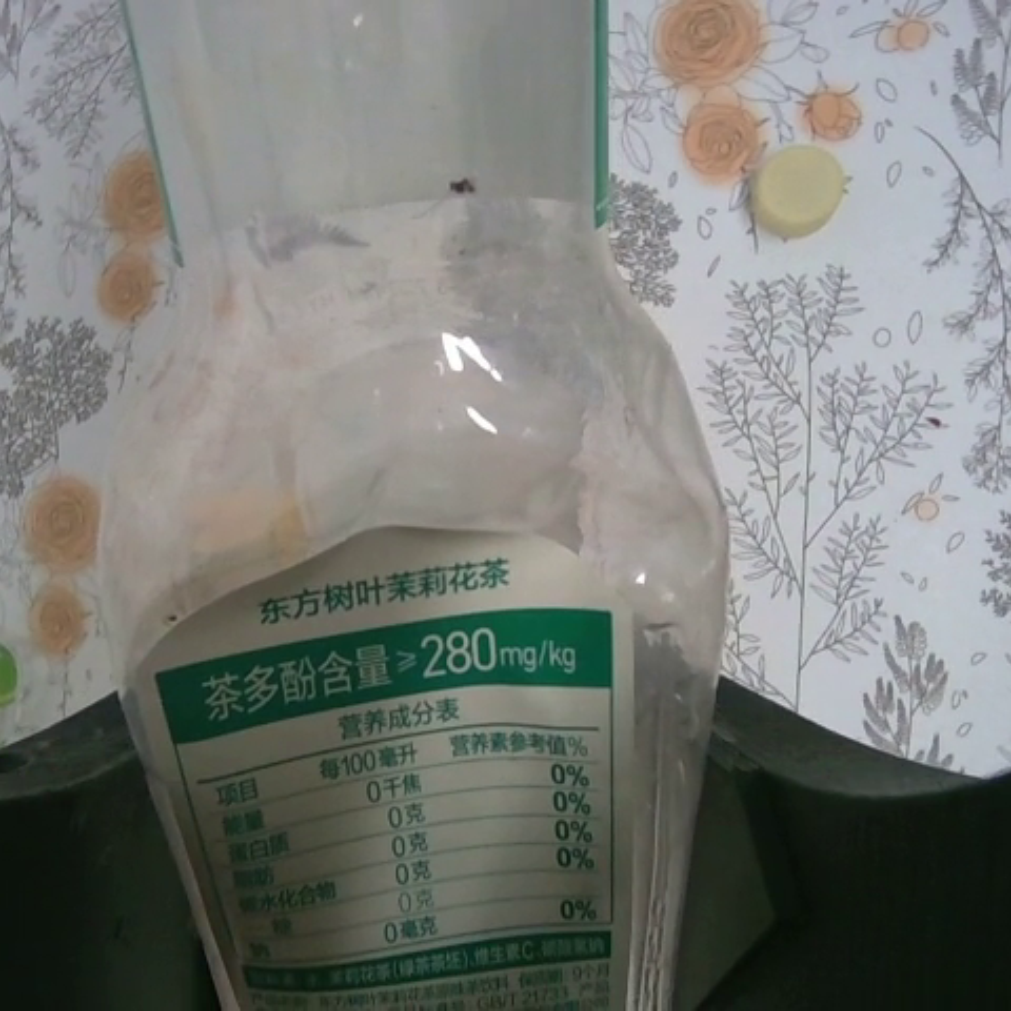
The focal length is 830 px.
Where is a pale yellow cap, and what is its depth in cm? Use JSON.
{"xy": [797, 190], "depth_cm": 29.6}
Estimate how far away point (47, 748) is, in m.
0.080
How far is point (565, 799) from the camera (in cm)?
7.7
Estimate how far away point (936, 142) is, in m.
0.291
